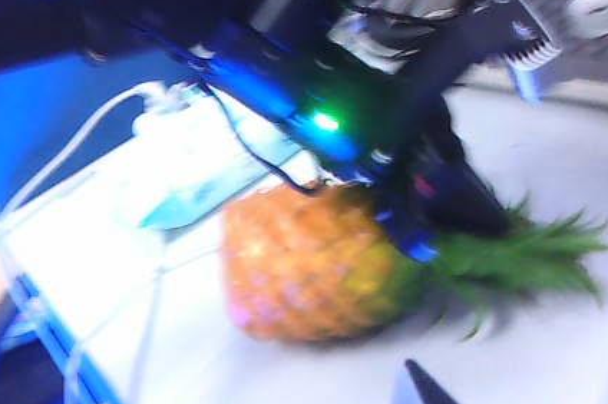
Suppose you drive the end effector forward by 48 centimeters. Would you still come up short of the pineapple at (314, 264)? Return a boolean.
false
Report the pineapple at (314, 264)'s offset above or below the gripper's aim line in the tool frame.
20.5 centimeters down
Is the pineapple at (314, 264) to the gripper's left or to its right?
right
